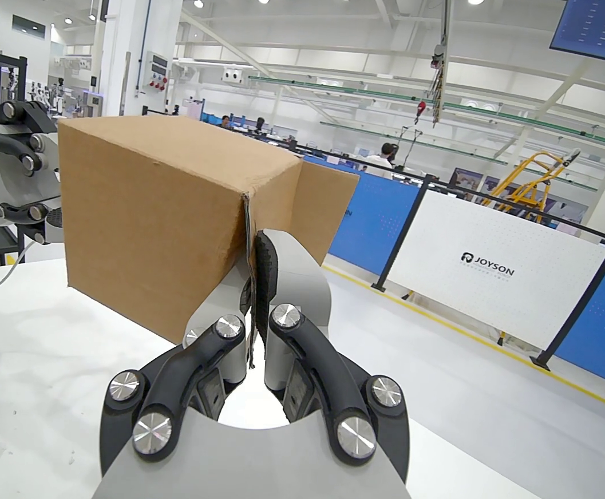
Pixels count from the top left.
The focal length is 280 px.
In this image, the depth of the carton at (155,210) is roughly ten centimetres.
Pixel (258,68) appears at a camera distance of five hundred thirty centimetres.
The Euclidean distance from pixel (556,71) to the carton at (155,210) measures five hundred ninety-five centimetres.
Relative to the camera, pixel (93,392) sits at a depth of twenty-nine centimetres.
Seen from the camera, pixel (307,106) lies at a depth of five hundred fifty-one centimetres.
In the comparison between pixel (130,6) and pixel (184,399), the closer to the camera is pixel (184,399).
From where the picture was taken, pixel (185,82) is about five hundred forty-eight centimetres away.
